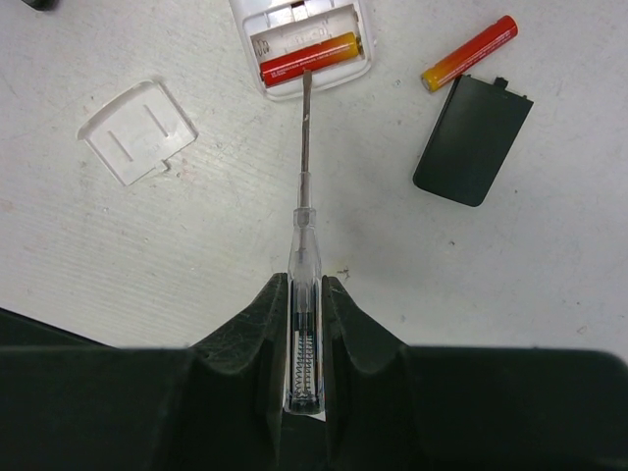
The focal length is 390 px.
**Question:** How far away does point column 449, row 39 sit from the point where this was shot, in centimeters?
**Answer:** around 17.4 centimetres

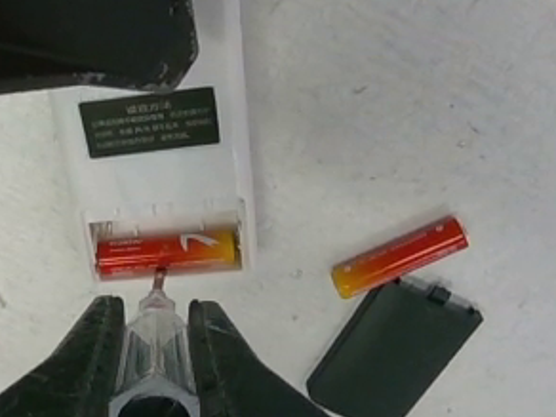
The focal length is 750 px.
**Question:** How far away does point column 136, row 31 sit from the point where this was shot, in centimeters?
**Answer:** around 14.4 centimetres

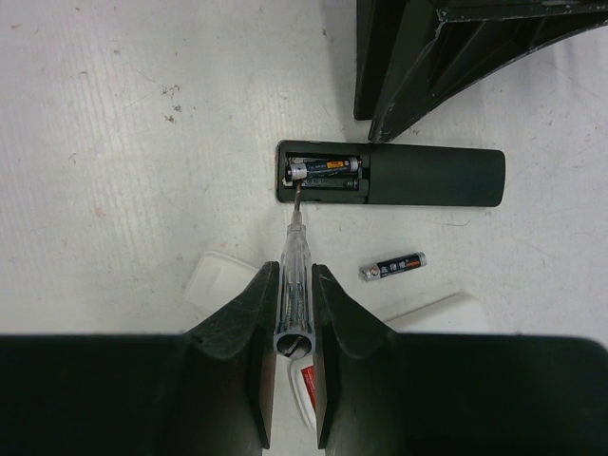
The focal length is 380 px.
**Question:** How far away does point column 282, row 98 sit from the point where this was shot, in centimeters?
**Answer:** around 22.8 centimetres

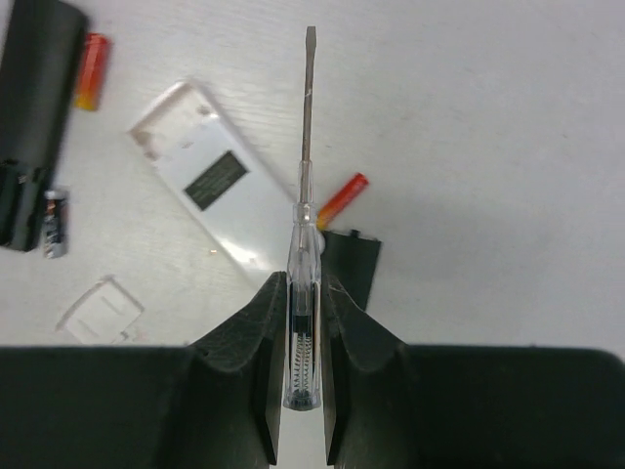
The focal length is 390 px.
**Question:** How far away does point column 252, row 431 sit from the point where this was shot, in centimeters?
**Answer:** around 6.0 centimetres

